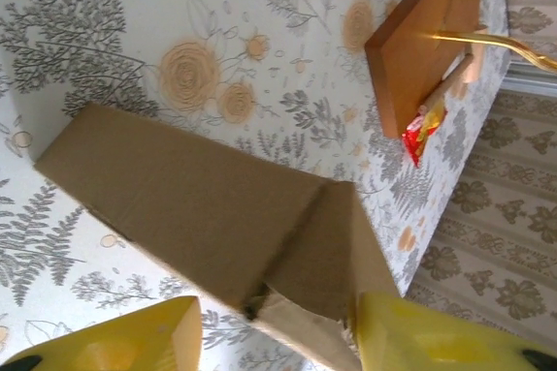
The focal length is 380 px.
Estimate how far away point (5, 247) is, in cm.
17.5
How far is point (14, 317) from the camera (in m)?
0.188
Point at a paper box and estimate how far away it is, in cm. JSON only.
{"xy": [275, 238], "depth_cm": 9.7}
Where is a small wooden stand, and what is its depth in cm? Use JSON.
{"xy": [409, 61], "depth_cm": 37.2}
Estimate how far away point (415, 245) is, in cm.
63.6
